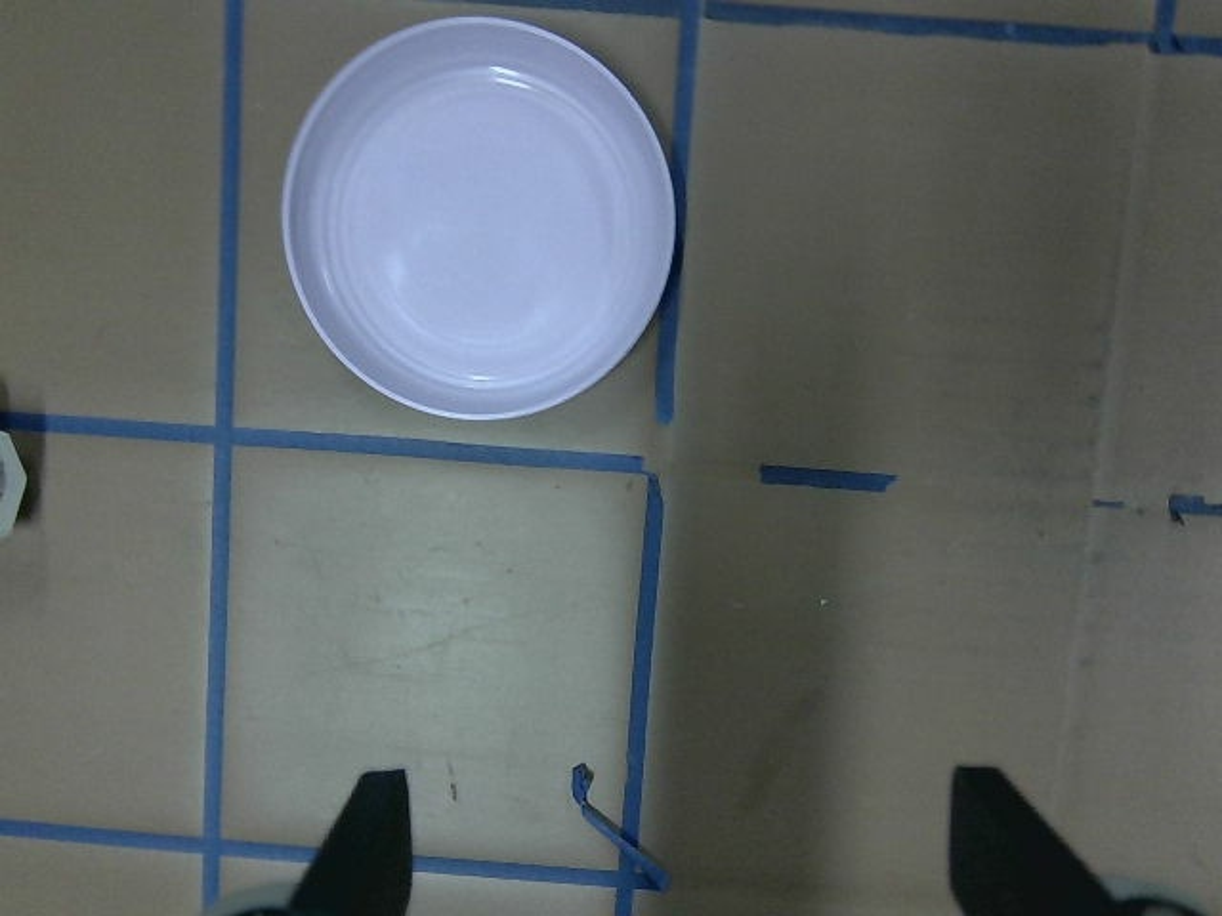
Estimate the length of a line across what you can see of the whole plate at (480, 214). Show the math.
Real size ≈ 20.2 cm
Edges: (281, 218), (674, 218)
Size in pixels = 674 - 281 = 393 px
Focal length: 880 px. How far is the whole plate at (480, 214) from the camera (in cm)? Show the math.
Depth = focal length * real size / size in pixels = 880 * 20.2 / 393 = 45.2 cm
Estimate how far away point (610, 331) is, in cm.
46.4
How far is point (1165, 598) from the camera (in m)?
0.488
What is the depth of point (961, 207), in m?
0.468
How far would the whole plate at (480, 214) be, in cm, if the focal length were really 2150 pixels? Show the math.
Depth = focal length * real size / size in pixels = 2150 * 20.2 / 393 = 110.5 cm
